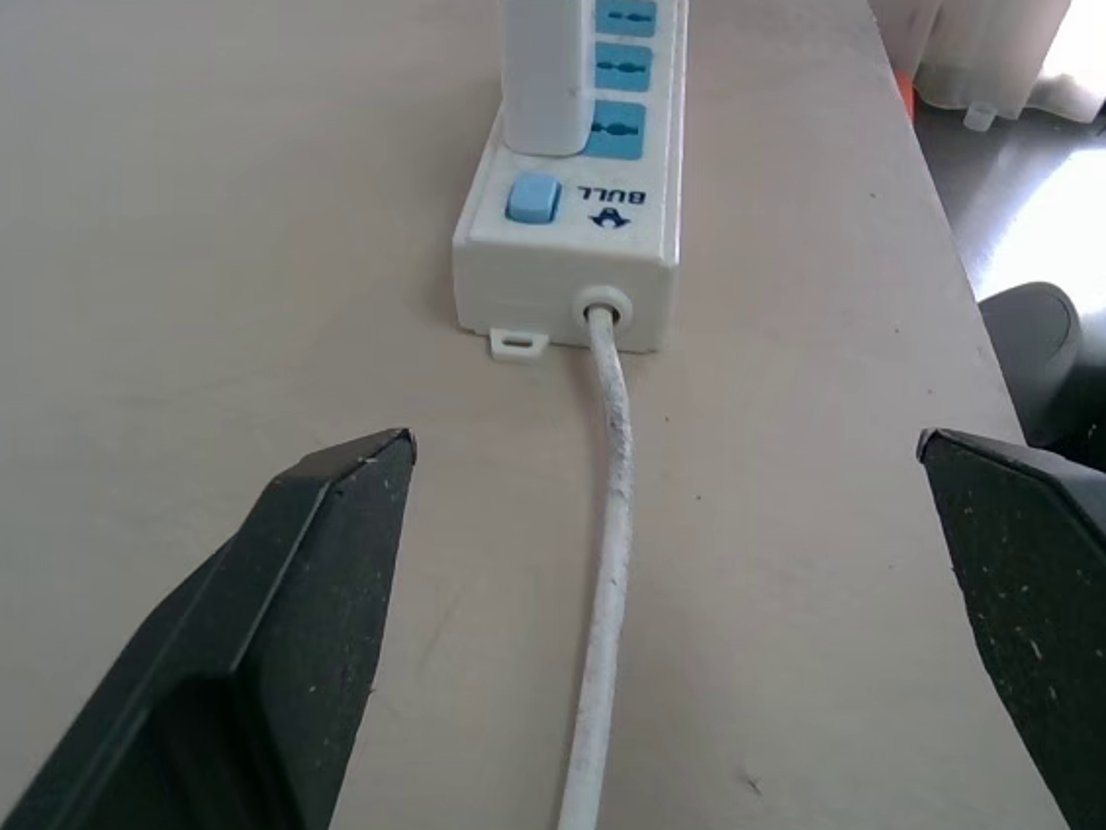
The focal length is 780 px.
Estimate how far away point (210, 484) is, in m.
0.175
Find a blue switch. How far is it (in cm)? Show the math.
Location: (537, 190)
Edges: (509, 192), (557, 204)
Size in pixels = sqrt((557 - 509)^2 + (204 - 192)^2) = 49 px
Actual size ≈ 1.3 cm
Distance = focal length * actual size / size in pixels = 780 * 1.3 / 49 = 20.7 cm
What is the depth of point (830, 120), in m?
0.302
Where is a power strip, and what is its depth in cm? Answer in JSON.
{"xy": [562, 235], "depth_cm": 19.0}
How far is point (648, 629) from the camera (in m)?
0.156
